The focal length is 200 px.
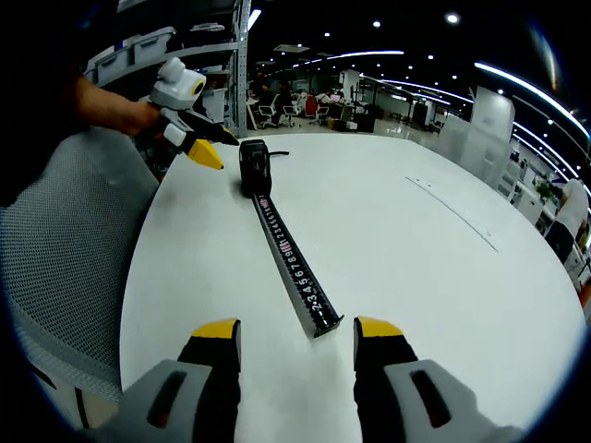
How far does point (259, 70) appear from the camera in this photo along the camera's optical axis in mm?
4377

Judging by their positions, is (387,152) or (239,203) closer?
(239,203)

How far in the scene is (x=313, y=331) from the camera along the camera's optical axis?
15.3 centimetres

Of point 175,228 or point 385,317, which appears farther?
point 175,228

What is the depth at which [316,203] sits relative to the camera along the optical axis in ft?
1.016

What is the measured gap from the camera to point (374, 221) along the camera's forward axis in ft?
0.927

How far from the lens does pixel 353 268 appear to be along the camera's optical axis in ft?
0.694

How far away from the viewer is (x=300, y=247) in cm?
23.1

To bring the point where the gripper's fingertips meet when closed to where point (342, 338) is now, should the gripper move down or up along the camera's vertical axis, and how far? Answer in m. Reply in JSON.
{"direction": "down", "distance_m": 0.034}

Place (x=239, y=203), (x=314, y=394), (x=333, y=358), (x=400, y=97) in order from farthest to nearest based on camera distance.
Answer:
(x=400, y=97) > (x=239, y=203) > (x=333, y=358) > (x=314, y=394)

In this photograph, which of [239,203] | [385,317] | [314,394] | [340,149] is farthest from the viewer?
[340,149]

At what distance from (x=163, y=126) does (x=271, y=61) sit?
21.421 ft

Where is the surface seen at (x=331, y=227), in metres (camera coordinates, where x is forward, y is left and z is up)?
(0.265, -0.044, 0.001)

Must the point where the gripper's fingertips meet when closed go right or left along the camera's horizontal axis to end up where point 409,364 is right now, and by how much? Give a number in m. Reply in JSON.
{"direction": "right", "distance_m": 0.040}

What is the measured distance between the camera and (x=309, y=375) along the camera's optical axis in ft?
0.402

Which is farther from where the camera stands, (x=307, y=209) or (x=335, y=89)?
(x=335, y=89)

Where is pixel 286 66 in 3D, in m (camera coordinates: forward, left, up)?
(4.486, 0.398, 4.987)

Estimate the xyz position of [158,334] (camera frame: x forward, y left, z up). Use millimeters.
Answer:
(128, 134, -101)

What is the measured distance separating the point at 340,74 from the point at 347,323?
654.9 cm

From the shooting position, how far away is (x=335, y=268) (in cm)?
21.1

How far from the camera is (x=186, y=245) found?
22.2cm

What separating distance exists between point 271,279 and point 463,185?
671mm

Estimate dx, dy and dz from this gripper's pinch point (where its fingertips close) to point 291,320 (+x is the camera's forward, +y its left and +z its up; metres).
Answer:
(0.035, 0.011, -0.021)

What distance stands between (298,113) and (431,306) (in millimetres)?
5419

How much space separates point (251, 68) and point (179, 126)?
6290 mm

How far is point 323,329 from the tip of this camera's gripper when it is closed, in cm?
2.9

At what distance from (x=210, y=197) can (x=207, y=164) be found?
121 millimetres
